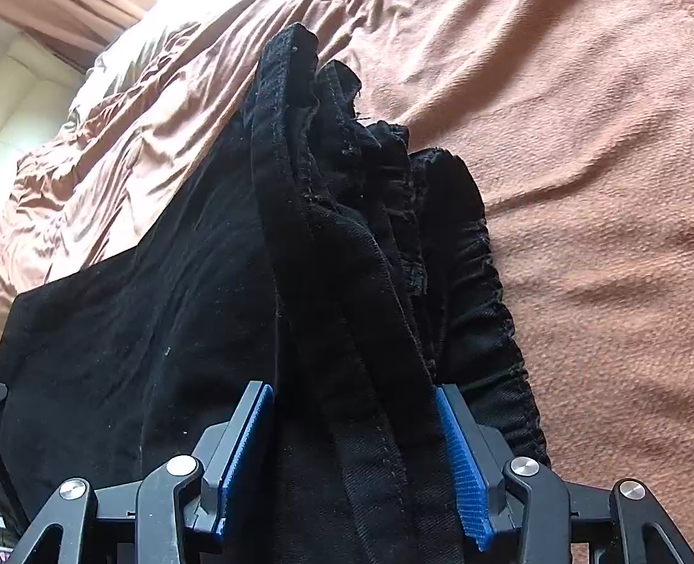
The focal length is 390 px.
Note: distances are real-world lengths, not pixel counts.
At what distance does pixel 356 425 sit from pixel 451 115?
162 mm

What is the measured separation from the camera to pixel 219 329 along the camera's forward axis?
139mm

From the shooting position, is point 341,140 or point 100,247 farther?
point 100,247

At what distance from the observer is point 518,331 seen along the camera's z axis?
0.141m

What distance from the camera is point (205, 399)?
5.20 inches

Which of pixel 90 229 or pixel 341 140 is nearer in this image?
pixel 341 140

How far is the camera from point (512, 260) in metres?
0.151

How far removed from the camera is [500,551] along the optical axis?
0.061m

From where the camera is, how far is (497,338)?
0.456 ft

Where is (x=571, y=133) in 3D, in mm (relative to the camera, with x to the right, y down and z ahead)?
(100, -68, 149)

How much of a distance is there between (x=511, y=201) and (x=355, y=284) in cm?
8.9

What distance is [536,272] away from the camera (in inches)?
5.66

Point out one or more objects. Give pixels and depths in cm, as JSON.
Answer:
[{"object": "pants", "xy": [342, 260], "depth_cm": 11.5}]

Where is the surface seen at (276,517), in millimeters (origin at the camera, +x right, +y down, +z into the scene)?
(-22, 72, 105)

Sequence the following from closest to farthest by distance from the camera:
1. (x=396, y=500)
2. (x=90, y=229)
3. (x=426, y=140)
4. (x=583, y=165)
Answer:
(x=396, y=500) → (x=583, y=165) → (x=426, y=140) → (x=90, y=229)

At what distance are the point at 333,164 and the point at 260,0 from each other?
1.316 feet

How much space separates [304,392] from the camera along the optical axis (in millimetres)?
118

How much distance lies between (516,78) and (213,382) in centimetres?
20.2
